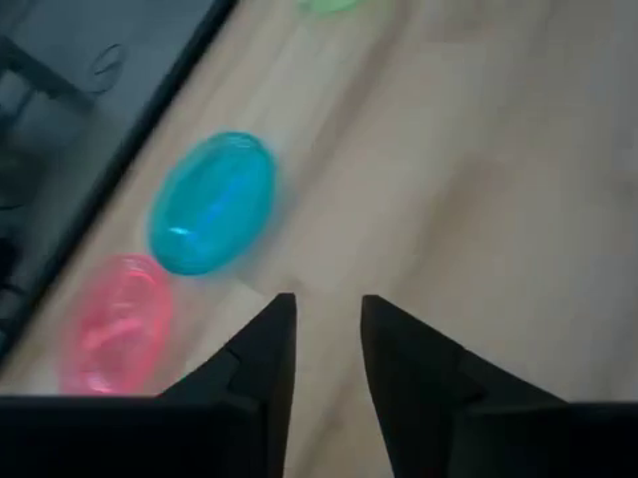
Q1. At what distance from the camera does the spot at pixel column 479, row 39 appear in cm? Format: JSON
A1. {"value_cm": 36.3}

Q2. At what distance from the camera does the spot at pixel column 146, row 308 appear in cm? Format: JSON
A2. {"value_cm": 40.9}

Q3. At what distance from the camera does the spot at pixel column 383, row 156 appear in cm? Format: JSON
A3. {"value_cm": 35.8}

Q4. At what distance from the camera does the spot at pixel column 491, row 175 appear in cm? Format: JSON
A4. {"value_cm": 30.9}

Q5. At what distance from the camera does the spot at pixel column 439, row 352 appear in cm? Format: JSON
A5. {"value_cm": 7.5}

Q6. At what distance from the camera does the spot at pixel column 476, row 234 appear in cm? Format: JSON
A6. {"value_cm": 29.7}

